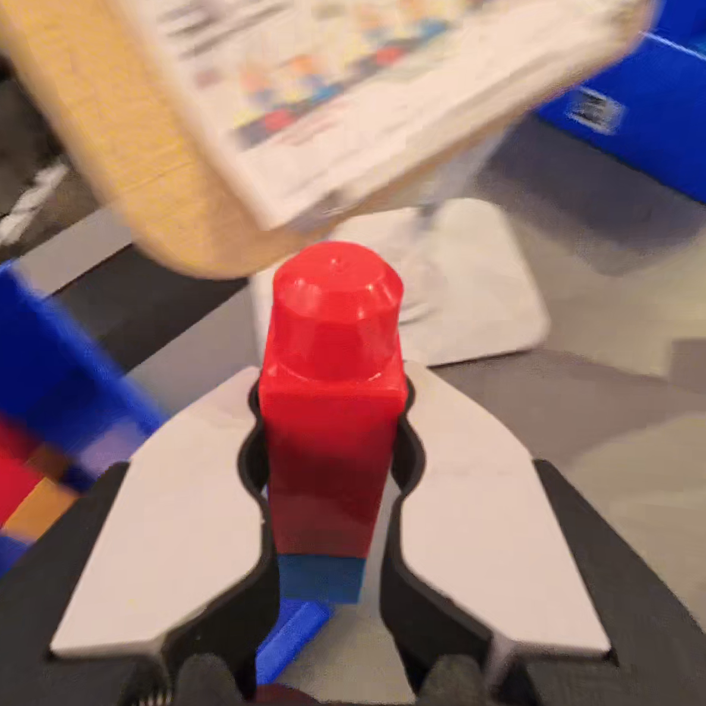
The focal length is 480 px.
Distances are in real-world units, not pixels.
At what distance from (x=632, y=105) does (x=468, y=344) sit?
263 mm

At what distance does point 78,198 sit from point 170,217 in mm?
1649

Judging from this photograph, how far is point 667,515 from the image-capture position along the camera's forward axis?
1.018 ft

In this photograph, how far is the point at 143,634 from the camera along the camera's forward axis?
0.057 meters

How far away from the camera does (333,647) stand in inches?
10.67

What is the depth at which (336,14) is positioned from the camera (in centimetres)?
23.1

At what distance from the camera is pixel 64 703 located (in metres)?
0.049

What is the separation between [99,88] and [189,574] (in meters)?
0.198

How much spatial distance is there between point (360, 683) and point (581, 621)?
0.843ft

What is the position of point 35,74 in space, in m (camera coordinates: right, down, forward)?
(-0.117, -0.100, 0.185)

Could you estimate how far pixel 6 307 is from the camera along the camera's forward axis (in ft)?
1.027

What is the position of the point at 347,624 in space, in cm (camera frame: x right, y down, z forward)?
(-0.4, 17.1, 27.8)

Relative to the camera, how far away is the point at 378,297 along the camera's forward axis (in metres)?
0.094

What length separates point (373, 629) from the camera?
0.276 meters

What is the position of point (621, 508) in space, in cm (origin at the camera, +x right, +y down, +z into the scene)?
(17.6, 10.6, 31.4)

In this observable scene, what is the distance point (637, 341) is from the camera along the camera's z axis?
0.384 metres

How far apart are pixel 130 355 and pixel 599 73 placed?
471 mm

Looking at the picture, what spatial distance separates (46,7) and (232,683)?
0.230m
